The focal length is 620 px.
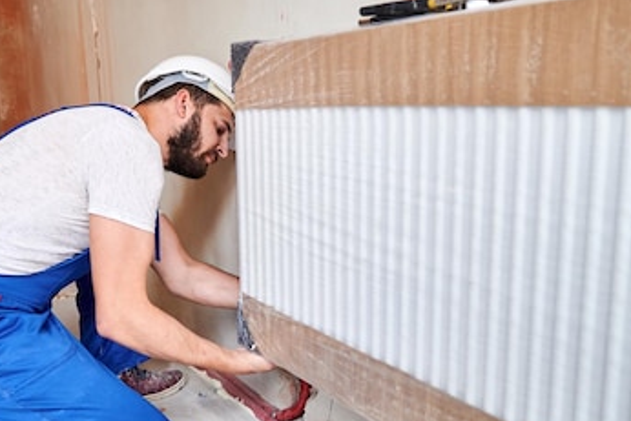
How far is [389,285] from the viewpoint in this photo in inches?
28.5

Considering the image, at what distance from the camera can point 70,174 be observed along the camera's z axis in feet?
3.88

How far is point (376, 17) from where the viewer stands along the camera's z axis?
744 millimetres

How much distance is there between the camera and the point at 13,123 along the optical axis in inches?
132

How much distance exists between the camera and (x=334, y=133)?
0.76 m

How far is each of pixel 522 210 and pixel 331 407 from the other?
87 cm

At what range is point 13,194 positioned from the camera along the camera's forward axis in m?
1.20

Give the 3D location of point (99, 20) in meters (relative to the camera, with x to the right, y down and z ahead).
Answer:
(-0.75, -0.66, 2.14)

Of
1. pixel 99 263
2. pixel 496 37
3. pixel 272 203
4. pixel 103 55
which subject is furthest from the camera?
pixel 103 55

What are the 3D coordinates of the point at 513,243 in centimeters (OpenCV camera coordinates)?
(18, 3, 57)

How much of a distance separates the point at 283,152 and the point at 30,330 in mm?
714

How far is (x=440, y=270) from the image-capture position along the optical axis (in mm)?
657

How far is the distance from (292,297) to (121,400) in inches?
20.6

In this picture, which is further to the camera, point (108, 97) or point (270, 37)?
point (108, 97)

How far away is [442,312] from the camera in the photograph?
67 centimetres

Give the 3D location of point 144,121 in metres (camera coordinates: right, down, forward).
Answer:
(-0.36, -0.19, 1.30)

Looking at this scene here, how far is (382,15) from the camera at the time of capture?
2.40 ft

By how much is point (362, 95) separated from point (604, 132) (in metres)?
0.28

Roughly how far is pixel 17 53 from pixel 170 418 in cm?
249

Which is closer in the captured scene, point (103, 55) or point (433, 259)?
point (433, 259)

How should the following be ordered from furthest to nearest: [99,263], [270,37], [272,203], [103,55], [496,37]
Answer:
[103,55] > [270,37] > [99,263] > [272,203] > [496,37]

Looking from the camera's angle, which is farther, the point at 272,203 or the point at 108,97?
the point at 108,97

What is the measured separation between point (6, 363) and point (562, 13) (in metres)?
1.14
